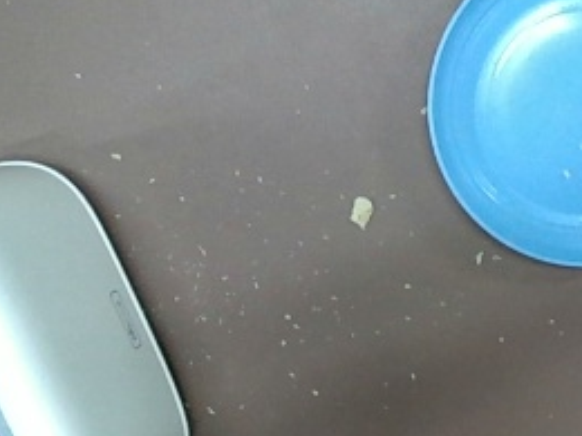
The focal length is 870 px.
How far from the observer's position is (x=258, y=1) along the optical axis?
1.788 ft

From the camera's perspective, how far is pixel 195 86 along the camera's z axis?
0.557m

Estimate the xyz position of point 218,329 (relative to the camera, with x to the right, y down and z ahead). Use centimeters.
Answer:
(-4.6, 7.3, 57.7)

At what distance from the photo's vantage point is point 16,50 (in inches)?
22.35

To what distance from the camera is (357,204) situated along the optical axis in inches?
21.84

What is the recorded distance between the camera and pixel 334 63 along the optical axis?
54.4 cm

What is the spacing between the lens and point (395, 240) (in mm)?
555

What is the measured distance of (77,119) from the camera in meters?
0.569

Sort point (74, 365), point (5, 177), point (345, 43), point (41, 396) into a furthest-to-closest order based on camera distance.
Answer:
1. point (345, 43)
2. point (5, 177)
3. point (74, 365)
4. point (41, 396)

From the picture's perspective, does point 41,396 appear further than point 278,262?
No

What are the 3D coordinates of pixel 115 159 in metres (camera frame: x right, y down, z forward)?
(-0.109, -0.036, 0.569)

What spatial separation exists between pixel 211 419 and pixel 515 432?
20.3cm

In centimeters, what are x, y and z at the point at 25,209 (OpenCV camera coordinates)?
(-13.9, -0.4, 48.7)

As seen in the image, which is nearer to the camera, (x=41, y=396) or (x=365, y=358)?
(x=41, y=396)

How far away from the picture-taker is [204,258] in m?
0.571

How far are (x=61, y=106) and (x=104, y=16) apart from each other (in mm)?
62

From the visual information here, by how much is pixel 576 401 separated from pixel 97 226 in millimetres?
327

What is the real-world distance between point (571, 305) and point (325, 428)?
182mm

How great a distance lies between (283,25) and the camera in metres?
0.545

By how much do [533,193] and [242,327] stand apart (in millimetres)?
207

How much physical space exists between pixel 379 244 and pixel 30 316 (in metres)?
0.220

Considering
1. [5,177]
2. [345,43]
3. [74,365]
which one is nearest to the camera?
[74,365]
